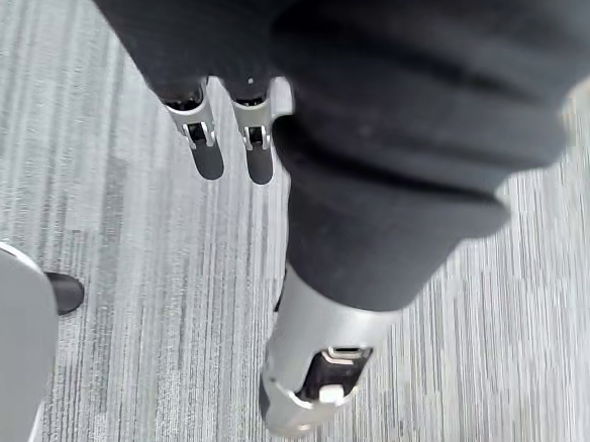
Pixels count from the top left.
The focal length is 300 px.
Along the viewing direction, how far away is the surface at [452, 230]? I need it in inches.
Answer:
~1.9 in
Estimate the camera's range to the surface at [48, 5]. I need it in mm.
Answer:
~523 mm
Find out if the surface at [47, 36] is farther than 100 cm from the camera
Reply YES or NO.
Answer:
NO
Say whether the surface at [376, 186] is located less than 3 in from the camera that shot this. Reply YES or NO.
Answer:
YES
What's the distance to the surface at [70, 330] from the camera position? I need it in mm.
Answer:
~479 mm
